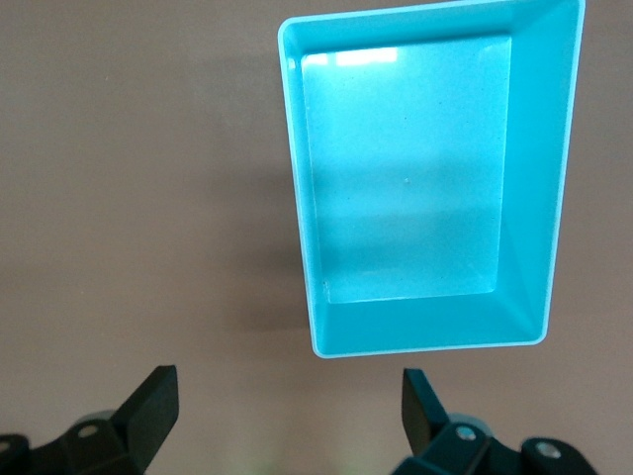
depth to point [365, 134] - 16.8 in.
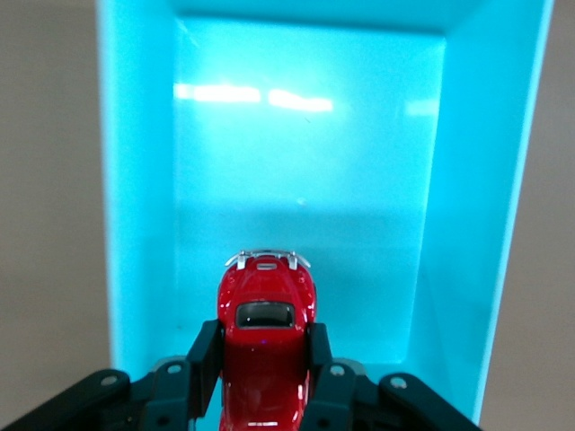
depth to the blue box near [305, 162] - 11.6 in.
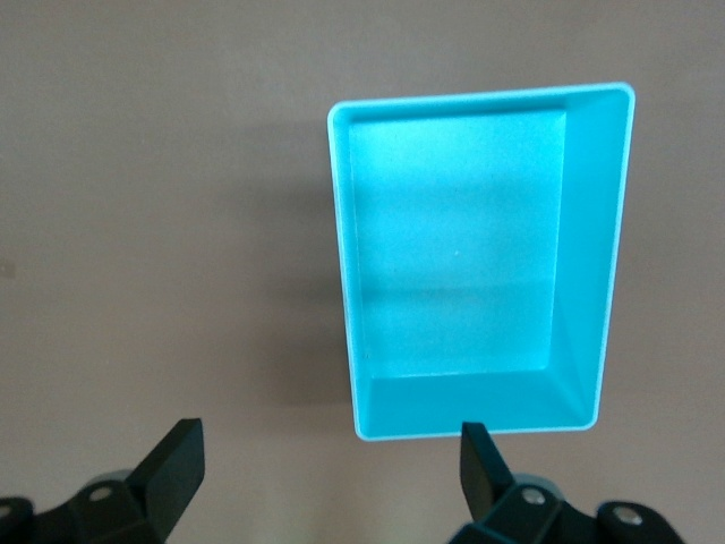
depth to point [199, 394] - 21.4 in.
